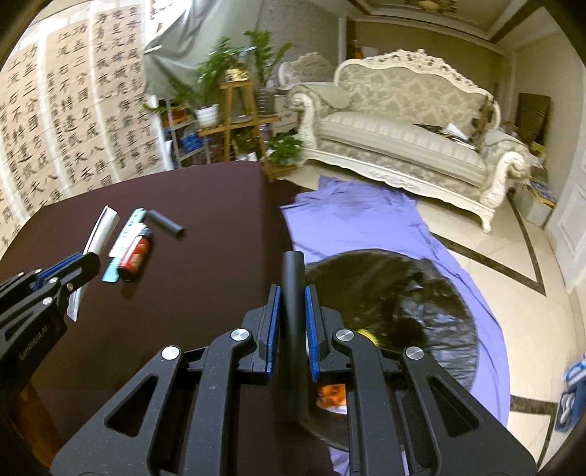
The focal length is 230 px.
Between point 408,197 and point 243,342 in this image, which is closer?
point 243,342

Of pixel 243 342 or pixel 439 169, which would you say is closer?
pixel 243 342

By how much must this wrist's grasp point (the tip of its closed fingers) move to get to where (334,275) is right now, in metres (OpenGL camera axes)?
(0.056, -0.019, -0.190)

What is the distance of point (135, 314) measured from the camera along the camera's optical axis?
164 mm

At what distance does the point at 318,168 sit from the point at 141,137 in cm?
135.1

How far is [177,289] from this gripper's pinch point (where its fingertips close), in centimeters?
12.8

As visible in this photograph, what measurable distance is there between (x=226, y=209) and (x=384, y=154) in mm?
1406

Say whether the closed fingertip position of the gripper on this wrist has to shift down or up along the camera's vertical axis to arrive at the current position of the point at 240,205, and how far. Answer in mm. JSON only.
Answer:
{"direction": "up", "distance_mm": 79}

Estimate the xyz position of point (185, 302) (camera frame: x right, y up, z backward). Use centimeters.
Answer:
(-9.8, -5.8, -17.9)

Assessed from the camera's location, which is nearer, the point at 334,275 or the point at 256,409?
the point at 256,409

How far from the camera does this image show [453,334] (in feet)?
0.731

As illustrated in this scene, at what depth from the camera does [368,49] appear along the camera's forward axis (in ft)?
11.306

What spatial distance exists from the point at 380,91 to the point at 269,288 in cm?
210.6

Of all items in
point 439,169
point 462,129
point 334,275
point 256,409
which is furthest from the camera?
point 462,129

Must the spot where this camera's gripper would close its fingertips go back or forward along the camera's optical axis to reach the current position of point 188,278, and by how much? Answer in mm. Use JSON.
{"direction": "forward", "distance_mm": 70}

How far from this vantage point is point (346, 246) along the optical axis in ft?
3.663

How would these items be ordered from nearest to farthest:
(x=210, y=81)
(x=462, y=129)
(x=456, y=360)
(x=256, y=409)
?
1. (x=256, y=409)
2. (x=456, y=360)
3. (x=210, y=81)
4. (x=462, y=129)

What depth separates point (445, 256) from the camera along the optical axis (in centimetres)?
103.5

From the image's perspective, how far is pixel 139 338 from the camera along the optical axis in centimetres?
14.6

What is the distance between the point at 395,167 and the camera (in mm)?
1394

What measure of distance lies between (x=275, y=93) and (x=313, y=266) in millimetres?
1440

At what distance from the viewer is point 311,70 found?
2.789 meters

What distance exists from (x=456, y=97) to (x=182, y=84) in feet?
6.859

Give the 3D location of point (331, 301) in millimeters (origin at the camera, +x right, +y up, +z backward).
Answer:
(57, -100, -337)

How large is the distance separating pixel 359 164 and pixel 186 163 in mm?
1293

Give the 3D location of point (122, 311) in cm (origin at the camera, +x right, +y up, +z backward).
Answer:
(-16.8, -7.2, -16.4)

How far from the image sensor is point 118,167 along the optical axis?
2.912ft
